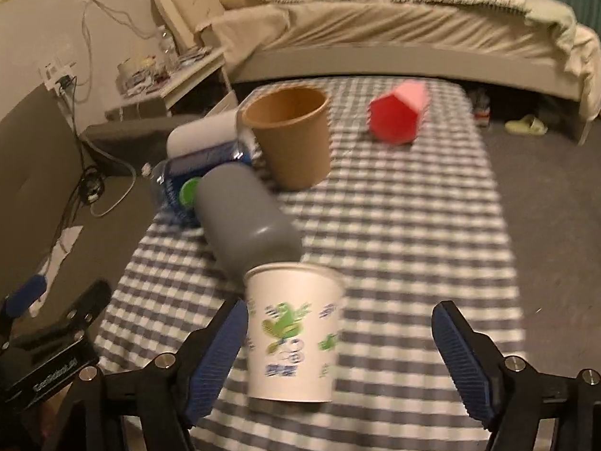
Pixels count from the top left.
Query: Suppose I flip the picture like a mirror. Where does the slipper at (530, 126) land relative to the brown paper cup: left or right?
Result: Left
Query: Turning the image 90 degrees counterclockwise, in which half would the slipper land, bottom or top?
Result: Top
